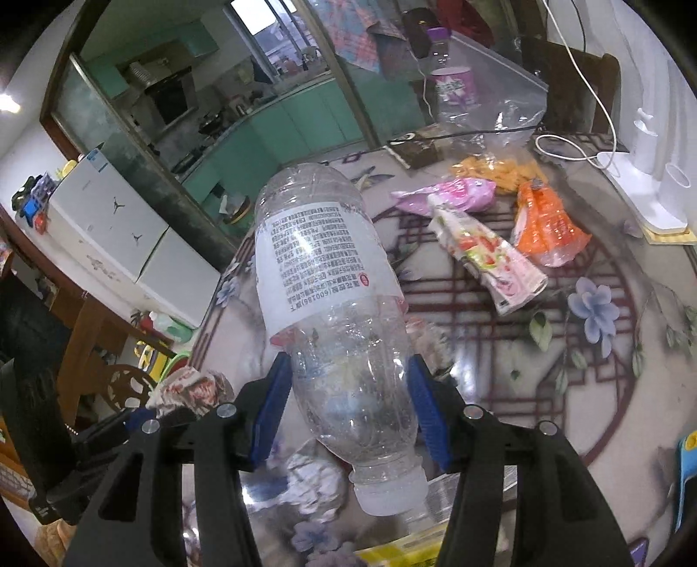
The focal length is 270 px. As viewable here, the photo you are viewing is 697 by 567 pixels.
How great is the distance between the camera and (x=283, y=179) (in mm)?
128

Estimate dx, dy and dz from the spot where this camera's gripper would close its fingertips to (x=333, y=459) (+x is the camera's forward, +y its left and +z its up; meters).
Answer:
(0.107, 0.018, -0.133)

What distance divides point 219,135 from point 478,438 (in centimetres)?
276.9

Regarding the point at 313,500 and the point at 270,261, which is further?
the point at 313,500

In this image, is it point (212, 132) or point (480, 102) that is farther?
point (212, 132)

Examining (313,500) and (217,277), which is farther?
(217,277)

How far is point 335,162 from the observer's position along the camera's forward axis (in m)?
0.59

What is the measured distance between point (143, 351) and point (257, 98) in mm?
2746

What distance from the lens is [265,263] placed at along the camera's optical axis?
111mm

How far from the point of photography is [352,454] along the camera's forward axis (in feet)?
0.32

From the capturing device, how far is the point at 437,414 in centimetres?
7.7

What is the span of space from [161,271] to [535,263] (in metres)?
1.91

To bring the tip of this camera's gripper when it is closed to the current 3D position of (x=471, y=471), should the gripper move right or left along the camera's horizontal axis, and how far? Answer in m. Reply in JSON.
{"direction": "right", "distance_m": 0.030}

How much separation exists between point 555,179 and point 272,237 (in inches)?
17.83

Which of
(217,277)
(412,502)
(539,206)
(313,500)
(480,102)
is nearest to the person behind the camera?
(412,502)

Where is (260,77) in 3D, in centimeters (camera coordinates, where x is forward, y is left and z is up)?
(218.7, 101.1, 247.2)

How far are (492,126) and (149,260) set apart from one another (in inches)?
73.36

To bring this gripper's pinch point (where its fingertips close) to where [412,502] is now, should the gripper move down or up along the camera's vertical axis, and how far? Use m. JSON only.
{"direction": "down", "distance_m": 0.055}

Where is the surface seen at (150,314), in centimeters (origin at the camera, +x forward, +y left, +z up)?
(155.0, 144.4, -15.1)

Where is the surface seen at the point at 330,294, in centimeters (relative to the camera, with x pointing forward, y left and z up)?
(10.1, 0.7, 0.0)

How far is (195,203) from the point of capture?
1528mm

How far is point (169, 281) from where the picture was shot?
1.52 m

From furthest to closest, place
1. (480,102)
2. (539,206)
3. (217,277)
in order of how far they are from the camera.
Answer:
(217,277), (480,102), (539,206)

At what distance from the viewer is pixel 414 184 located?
1.417 ft

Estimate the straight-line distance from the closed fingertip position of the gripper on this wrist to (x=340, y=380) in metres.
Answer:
0.03

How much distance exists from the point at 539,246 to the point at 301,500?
362mm

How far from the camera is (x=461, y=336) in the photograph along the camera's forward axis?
0.26 meters
